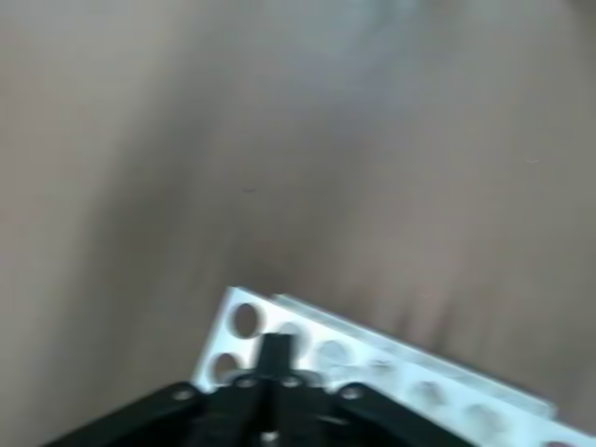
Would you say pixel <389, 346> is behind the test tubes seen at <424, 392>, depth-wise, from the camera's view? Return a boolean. true
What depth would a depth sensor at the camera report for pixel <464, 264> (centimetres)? 28.9
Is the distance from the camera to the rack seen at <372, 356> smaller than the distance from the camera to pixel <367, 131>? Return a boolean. true
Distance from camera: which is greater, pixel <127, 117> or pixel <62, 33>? pixel <62, 33>
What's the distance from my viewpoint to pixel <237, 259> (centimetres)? 34.8
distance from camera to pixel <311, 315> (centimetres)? 30.7
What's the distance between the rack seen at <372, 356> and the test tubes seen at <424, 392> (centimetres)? 3.2
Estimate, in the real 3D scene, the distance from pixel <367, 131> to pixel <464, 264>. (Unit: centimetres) 14.7
